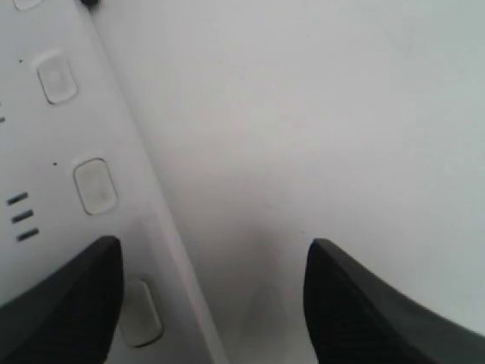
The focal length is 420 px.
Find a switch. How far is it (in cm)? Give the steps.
Pixel: (141, 311)
Opposite edges: (125, 282), (148, 344)
Size in pixels = √((148 − 125)² + (344 − 282)²) = 66 px
Physical size ≈ 1.8 cm
Depth = focal length × physical size ÷ size in pixels = 420 × 1.8 ÷ 66 = 11.5 cm
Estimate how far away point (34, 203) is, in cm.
13.3
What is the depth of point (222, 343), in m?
0.141
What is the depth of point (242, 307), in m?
0.144
